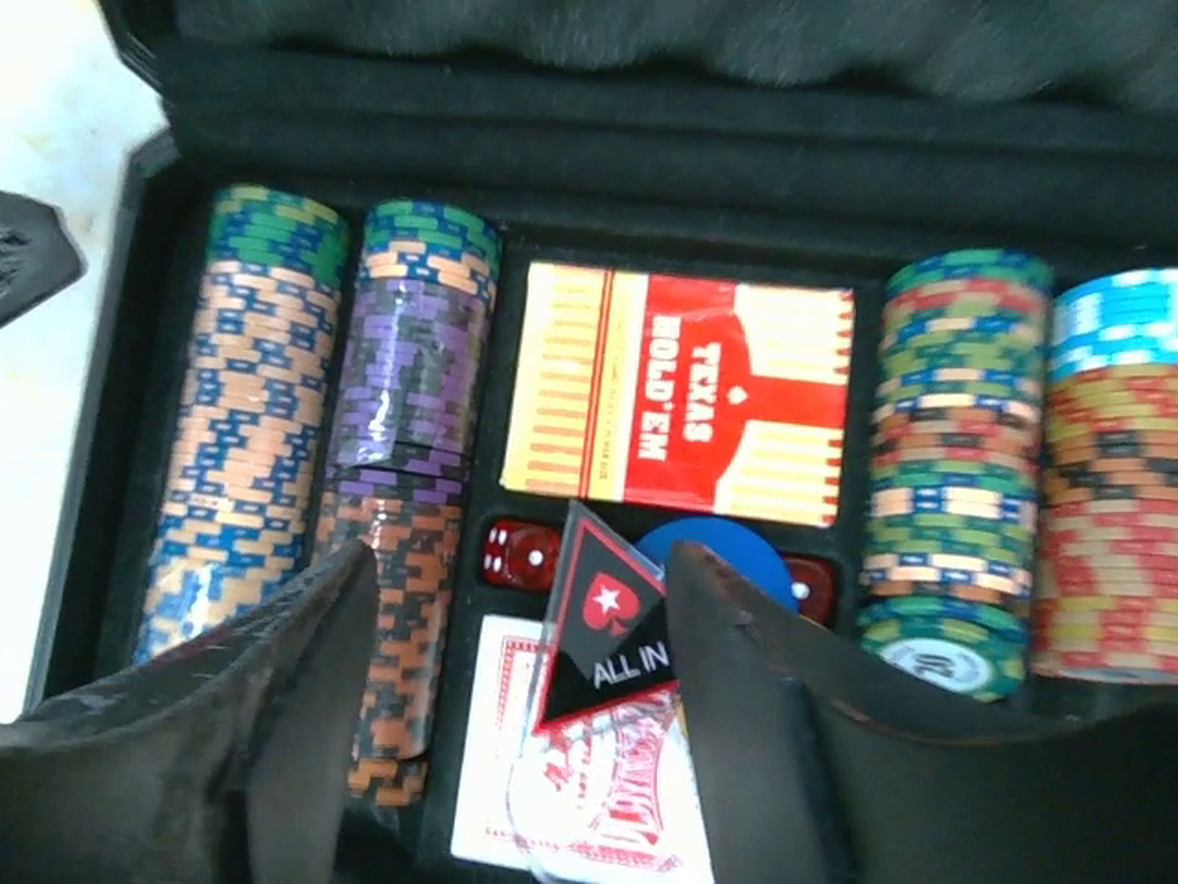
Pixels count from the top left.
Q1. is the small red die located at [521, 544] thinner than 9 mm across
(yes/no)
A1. no

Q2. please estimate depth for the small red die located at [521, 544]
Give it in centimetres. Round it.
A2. 22

